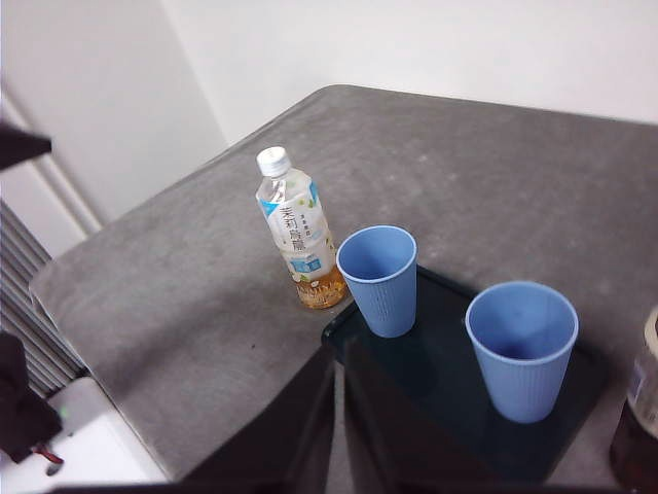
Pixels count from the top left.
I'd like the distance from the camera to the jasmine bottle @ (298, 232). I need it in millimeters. 500 millimeters.
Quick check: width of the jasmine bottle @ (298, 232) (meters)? 0.062 meters.
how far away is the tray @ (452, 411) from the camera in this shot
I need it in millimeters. 440 millimeters.
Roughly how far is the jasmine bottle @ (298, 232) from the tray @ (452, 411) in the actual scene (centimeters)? 23.6 centimeters.
